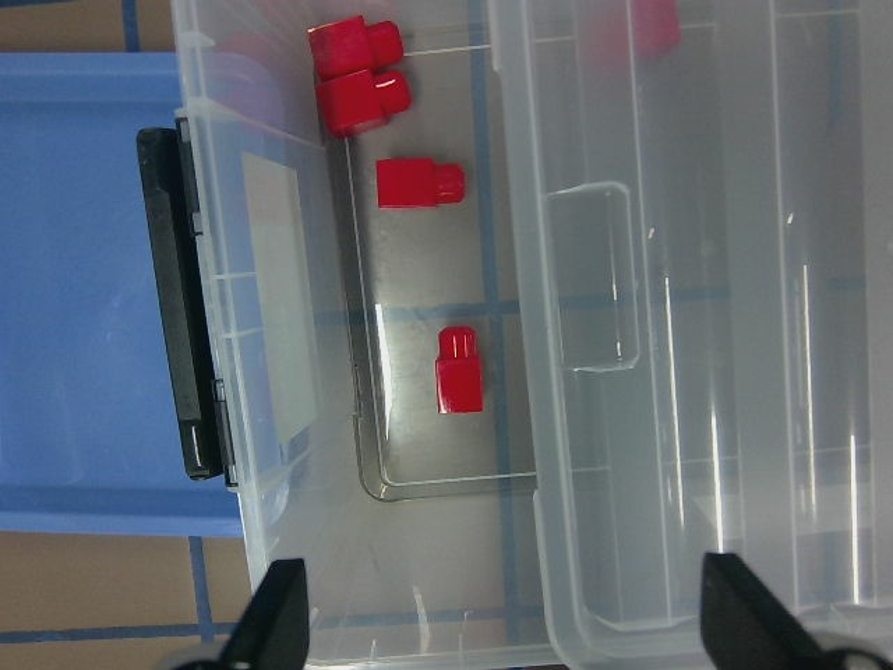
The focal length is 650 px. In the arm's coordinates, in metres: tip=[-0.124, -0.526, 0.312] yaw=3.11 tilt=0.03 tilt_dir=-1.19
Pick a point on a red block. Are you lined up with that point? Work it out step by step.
Red block: pixel (456, 369)
Spot straight below the gripper: (476, 386)
Offset right in the picture ≈ -0.013 m
Offset up in the picture ≈ 0.013 m
Picture right, in the arm's axes = (cos(yaw), sin(yaw)) = (cos(3.11), sin(3.11)) = (-1.000, 0.032)
Picture up, in the arm's axes = (-sin(yaw), cos(yaw)) = (-0.032, -1.000)
Move = offset right × picture right + offset up × picture up = -0.013 × (-1.000, 0.032) + 0.013 × (-0.032, -1.000) = (0.013, -0.013) m
New position = tip + move = (-0.124, -0.526) + (0.013, -0.013) = (-0.111, -0.539) m
Distance to move = √(0.013² + (-0.013)²) = 0.018 m
Lined up (within 0.02 m)? 0.018 < 0.02, so yes
